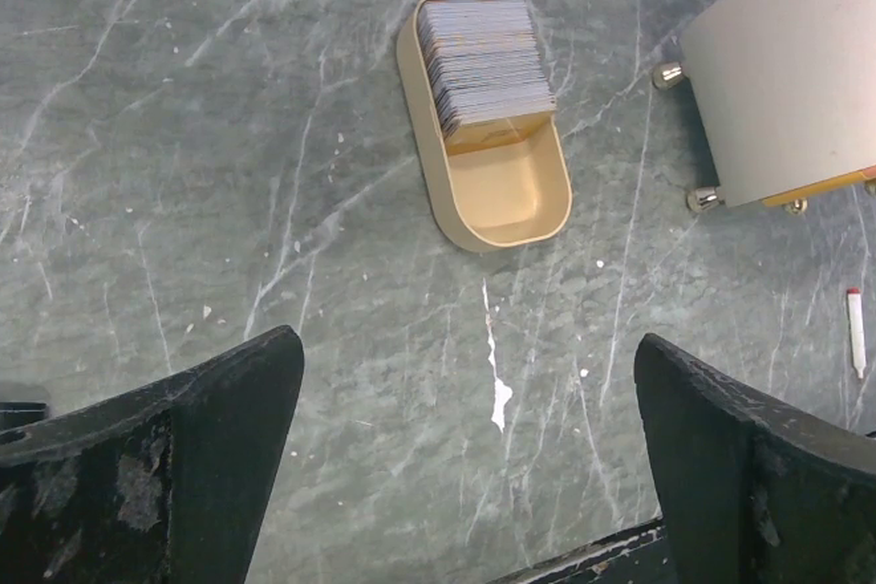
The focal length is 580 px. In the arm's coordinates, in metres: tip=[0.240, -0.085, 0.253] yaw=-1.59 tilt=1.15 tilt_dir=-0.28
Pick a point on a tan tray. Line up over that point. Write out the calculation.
Tan tray: pixel (501, 195)
Where the gripper would land: (278, 359)
Error right in the picture ≈ 0.155 m
Error up in the picture ≈ 0.132 m
Picture right, in the arm's axes = (cos(yaw), sin(yaw)) = (cos(-1.59), sin(-1.59)) = (-0.019, -1.000)
Picture up, in the arm's axes = (-sin(yaw), cos(yaw)) = (1.000, -0.019)
Move = error right * picture right + error up * picture up = 0.155 * (-0.019, -1.000) + 0.132 * (1.000, -0.019) = (0.129, -0.158) m
New position = tip + move = (0.240, -0.085) + (0.129, -0.158) = (0.369, -0.243) m
Length of the move = sqrt(0.129^2 + (-0.158)^2) = 0.204 m
Lined up before the move (within 0.02 m)? 0.204 >= 0.02, so no
